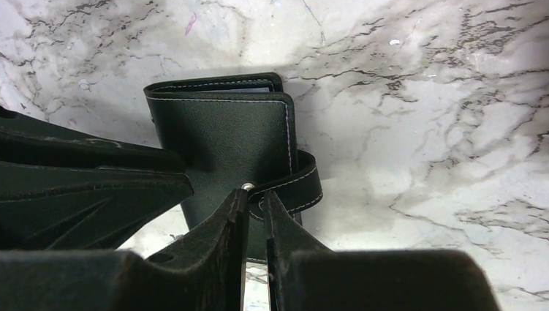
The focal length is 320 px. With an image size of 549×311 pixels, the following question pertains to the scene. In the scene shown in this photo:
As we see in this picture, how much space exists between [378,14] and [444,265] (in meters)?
0.115

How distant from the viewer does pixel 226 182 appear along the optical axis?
16.9 cm

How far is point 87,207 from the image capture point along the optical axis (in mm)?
130

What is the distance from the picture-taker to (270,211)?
114 mm

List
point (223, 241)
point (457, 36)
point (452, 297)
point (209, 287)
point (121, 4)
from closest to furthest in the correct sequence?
1. point (452, 297)
2. point (209, 287)
3. point (223, 241)
4. point (457, 36)
5. point (121, 4)

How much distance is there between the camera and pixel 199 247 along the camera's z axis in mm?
80

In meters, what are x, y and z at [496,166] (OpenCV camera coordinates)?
(0.099, 0.005, 0.143)

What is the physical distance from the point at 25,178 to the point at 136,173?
4.0cm

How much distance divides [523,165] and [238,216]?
125 millimetres

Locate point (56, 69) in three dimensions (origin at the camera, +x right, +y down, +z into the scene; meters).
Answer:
(-0.128, -0.050, 0.181)

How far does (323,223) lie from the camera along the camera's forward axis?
0.615 ft

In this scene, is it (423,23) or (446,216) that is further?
(446,216)

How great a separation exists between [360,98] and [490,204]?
82mm

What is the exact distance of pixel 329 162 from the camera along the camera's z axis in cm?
16.5

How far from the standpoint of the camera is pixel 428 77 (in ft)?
0.431

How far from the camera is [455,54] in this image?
0.124 metres

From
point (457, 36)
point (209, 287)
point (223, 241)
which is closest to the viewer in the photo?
point (209, 287)

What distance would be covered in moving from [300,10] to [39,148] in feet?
0.402

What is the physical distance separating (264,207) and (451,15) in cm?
10.2

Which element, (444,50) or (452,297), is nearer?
(452,297)

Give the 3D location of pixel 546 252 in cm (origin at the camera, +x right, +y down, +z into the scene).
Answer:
(13.4, 4.8, 15.8)

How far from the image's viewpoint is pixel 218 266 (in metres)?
0.071

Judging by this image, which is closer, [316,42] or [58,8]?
[316,42]
